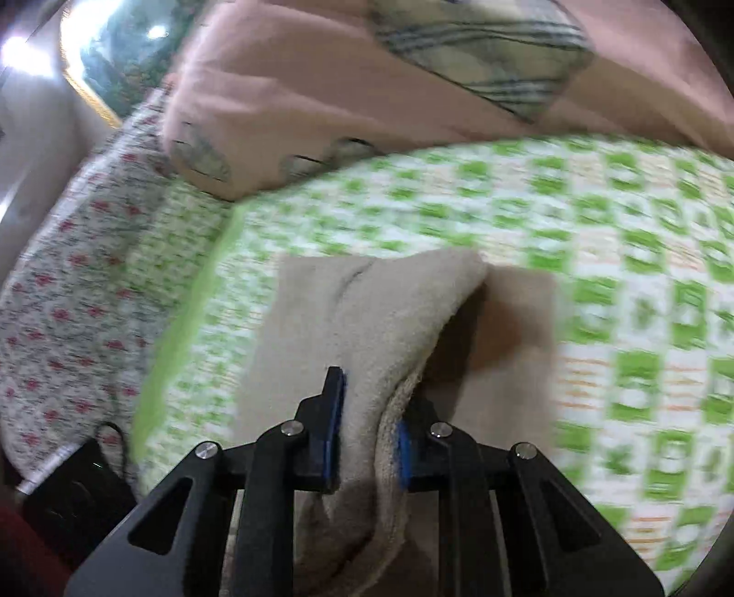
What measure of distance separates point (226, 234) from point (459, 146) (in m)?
0.517

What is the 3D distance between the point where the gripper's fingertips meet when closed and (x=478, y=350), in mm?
80

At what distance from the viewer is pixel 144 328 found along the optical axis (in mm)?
588

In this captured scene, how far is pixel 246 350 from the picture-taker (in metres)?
0.343

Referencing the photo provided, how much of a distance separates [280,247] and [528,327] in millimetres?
347

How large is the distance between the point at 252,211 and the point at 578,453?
2.020 ft

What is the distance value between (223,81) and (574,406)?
1.713ft

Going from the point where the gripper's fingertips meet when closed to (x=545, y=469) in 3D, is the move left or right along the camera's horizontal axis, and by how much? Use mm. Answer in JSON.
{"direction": "right", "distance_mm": 49}

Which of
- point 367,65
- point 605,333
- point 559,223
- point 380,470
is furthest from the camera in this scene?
point 367,65

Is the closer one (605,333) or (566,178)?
(605,333)

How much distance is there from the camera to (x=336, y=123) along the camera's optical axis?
0.986 ft

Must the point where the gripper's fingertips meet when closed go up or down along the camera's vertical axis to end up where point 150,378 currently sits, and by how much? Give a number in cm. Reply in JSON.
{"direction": "down", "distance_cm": 14.9}

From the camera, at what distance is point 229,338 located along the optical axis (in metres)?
0.387

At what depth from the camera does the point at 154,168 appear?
53.4 centimetres

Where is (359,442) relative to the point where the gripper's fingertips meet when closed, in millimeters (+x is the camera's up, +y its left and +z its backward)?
(-9, 3, 46)

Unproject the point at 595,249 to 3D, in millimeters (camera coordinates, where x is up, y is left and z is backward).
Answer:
(37, -159, -143)

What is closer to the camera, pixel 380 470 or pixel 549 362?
pixel 380 470

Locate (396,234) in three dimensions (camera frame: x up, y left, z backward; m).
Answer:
(0.069, -0.032, -0.279)

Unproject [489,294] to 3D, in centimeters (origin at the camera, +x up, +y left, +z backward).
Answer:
(0.6, -8.5, -17.8)

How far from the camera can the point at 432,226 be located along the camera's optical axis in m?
0.258

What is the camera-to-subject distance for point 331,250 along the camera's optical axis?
1.067ft

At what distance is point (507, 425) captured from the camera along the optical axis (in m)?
0.139

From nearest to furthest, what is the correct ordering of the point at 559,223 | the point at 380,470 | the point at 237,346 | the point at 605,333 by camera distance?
1. the point at 380,470
2. the point at 605,333
3. the point at 559,223
4. the point at 237,346

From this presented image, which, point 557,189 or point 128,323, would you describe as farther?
point 128,323

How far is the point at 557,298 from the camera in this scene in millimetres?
152

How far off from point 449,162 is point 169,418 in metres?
0.578

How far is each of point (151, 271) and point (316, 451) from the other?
2.445 ft
